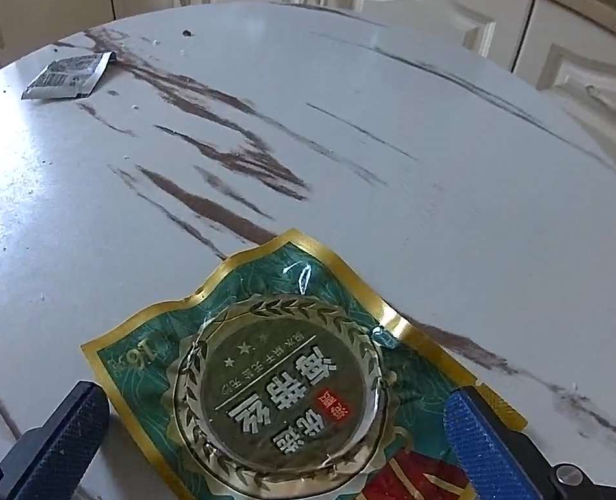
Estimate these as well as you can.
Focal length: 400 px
Prompt: Report the depth value at the surface at (552, 371). (Unit: centimetres) A rough figure will do. Return JSON.
Response: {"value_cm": 12}

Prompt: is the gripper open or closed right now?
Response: Open, fingers spread wide

Prompt: So how far away from us is the round marble table at pixel (19, 246) in this picture? (Unit: centimetres) A rough figure will do. Return JSON.
Response: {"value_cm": 14}

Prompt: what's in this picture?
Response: A shiny green and gold food packet with Chinese text lies between two gripper fingers on a white table with brown marbling, with a small torn silver-white packet farther back and cream cabinet doors behind.

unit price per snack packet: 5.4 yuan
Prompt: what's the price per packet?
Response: Each packet costs 5.4 yuan.

Prompt: What's the 3D distance the surface at (552, 371) to the round marble table at pixel (19, 246)? (Unit: centimetres) A rough figure will do. Return JSON.
Response: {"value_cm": 22}

Prompt: What's the z-distance of the small grey packet at pixel (68, 77) from the camera? (Unit: centimetres) A rough figure will do. Return JSON.
Response: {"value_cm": 22}

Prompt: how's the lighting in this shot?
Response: Fairly dim, with bright glare at left

